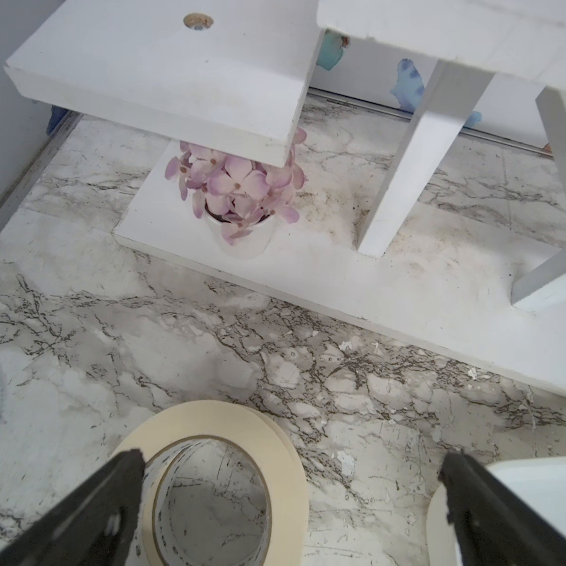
Q1. How far would my fingertips travel in a straight line to get to the art tape roll at <176, 431>, in millimetres?
A1. Around 116 millimetres.

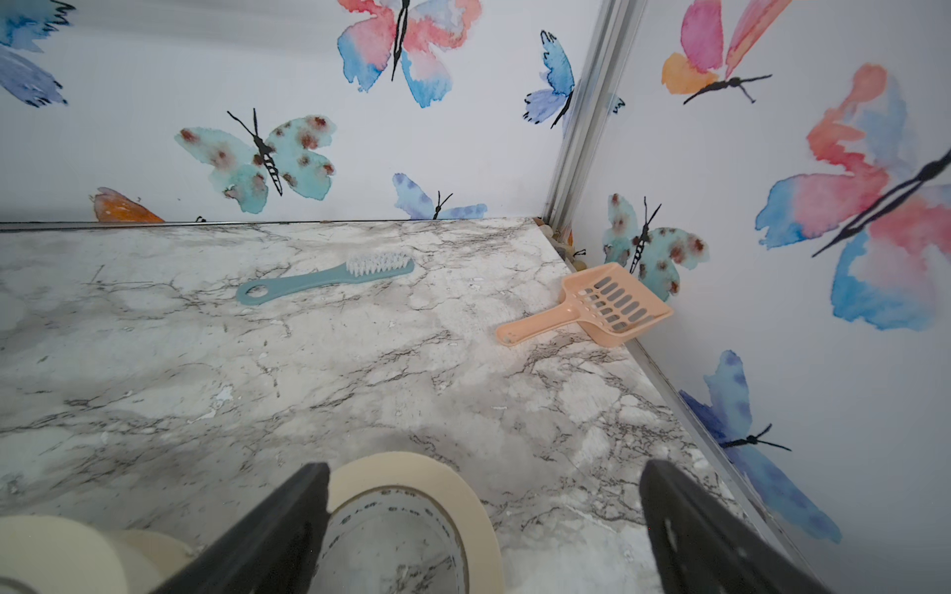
Q2. How far would my fingertips travel in a straight line to get to the art tape roll at <394, 481>, in millimetres?
A2. Around 104 millimetres.

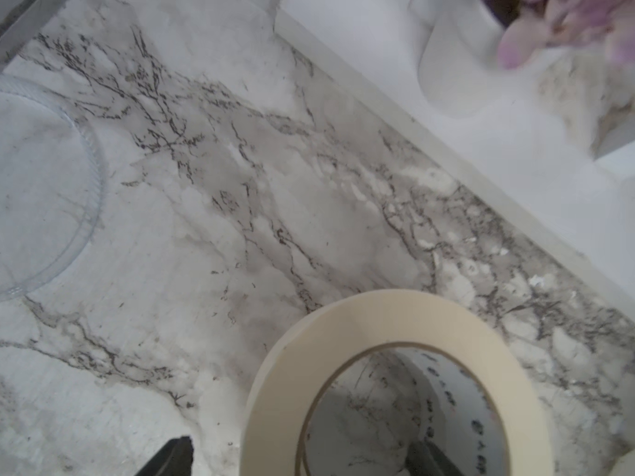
Q3. How far would my fingertips travel in a straight line to get to the art tape roll at <481, 407>, in millimetres?
A3. Around 77 millimetres.

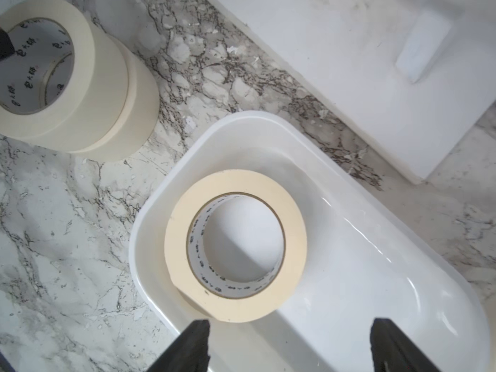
Q4. How far would my fingertips travel in a straight line to get to the art tape roll at <239, 301>, in millimetres?
A4. Around 91 millimetres.

